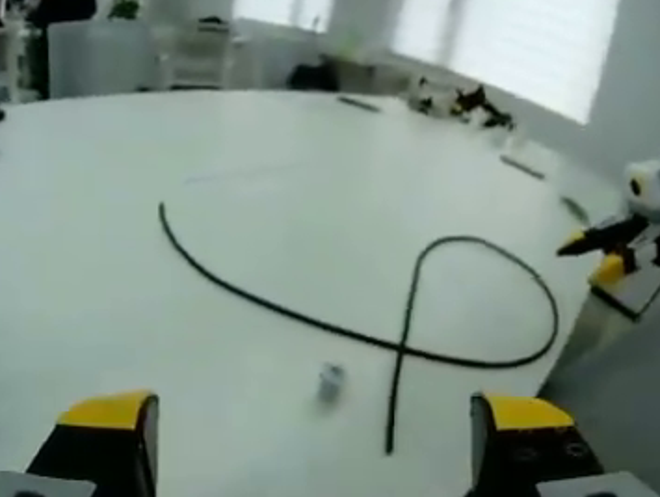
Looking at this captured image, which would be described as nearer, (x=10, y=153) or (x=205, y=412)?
(x=205, y=412)

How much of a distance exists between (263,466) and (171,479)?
0.219ft

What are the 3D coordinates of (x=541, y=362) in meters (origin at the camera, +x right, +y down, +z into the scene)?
(0.257, 0.141, 0.416)

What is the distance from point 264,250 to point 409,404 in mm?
259

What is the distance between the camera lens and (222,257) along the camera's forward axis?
45.2 cm

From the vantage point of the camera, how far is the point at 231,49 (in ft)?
9.117

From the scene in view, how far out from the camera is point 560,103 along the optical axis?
2.049 metres

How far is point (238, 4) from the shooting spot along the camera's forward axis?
144.59 inches

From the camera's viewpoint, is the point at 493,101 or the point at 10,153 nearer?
the point at 10,153

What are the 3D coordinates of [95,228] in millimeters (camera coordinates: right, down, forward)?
(-294, -22, 433)

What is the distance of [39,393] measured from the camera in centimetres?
23.4

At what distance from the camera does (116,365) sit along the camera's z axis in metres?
0.286

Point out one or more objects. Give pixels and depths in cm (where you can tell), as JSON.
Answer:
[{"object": "cable", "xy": [326, 324]}, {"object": "gland", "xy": [331, 378], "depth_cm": 32.0}]

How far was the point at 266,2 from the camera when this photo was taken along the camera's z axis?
3.412 metres

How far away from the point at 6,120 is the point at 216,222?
2.206ft

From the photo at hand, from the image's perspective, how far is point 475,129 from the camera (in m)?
1.669

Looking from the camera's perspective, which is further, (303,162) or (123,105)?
(123,105)

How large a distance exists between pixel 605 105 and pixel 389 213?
6.979 feet
